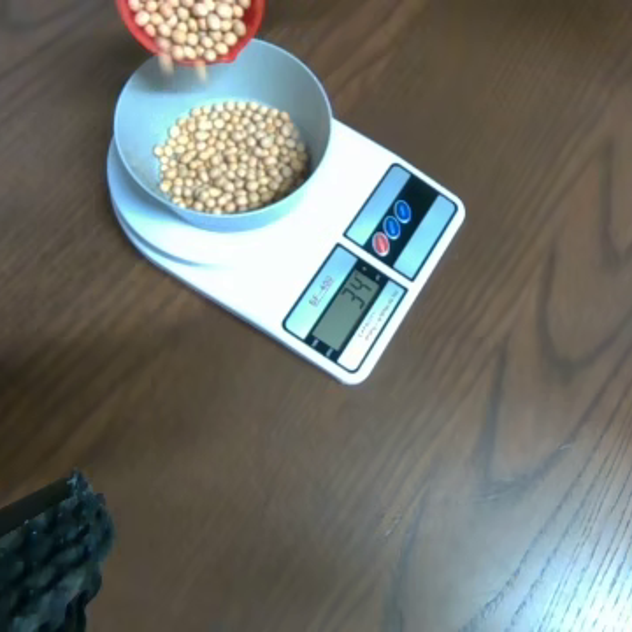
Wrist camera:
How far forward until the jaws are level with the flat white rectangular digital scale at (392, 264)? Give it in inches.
approximately 11.2in
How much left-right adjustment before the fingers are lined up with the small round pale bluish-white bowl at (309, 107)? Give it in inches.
1.7in to the left
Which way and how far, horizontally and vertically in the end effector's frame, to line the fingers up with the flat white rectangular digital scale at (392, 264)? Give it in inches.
0.3in to the right, 2.5in down
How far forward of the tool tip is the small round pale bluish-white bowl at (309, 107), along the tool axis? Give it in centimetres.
approximately 29.5cm
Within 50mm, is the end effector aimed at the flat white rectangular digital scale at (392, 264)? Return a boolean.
false
